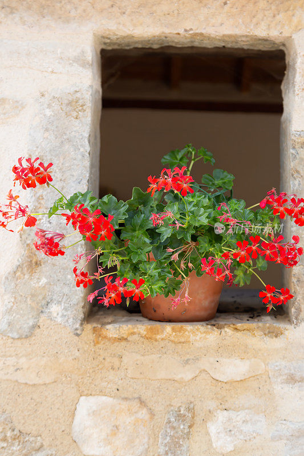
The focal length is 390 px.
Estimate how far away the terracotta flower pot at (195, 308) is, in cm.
130.8
